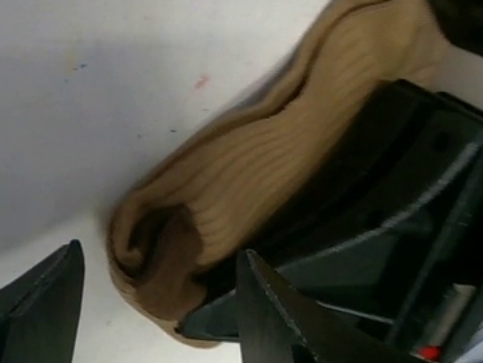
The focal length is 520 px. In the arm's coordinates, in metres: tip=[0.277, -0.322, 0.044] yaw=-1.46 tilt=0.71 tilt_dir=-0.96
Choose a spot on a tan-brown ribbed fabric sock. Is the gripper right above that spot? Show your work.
Tan-brown ribbed fabric sock: at (206, 199)
Going straight down, the gripper lands at: (102, 208)
Offset right in the image ≈ 0.034 m
Offset up in the image ≈ -0.003 m
Image right, in the arm's axes = (cos(yaw), sin(yaw)) = (cos(-1.46), sin(-1.46)) = (0.111, -0.994)
Image up, in the arm's axes = (-sin(yaw), cos(yaw)) = (0.994, 0.111)
Move = offset right × image right + offset up × image up = 0.034 × (0.111, -0.994) + (-0.003) × (0.994, 0.111) = (0.001, -0.034) m
Target = tip + move = (0.277, -0.322) + (0.001, -0.034) = (0.278, -0.356) m
Distance to move = √(0.001² + (-0.034)²) = 0.034 m
Lined up (within 0.02 m)? 0.034 ≥ 0.02, so no
